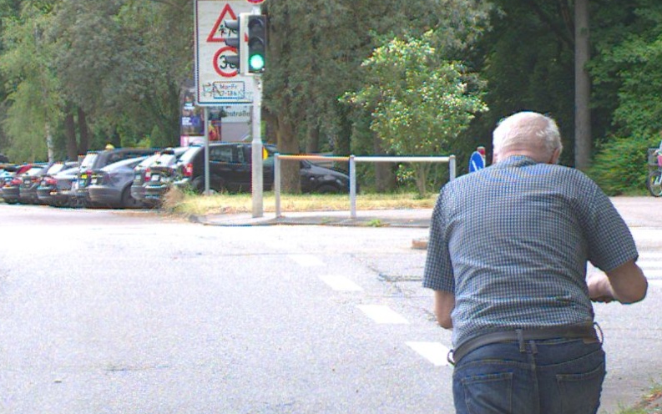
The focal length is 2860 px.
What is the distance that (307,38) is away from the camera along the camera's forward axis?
52763 millimetres

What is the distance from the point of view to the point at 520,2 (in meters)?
61.0

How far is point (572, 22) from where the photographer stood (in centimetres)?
6337

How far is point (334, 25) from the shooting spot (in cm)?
5012

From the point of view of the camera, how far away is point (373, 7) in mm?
50143

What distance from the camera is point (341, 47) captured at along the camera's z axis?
5230 centimetres

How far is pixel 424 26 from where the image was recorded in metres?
51.0
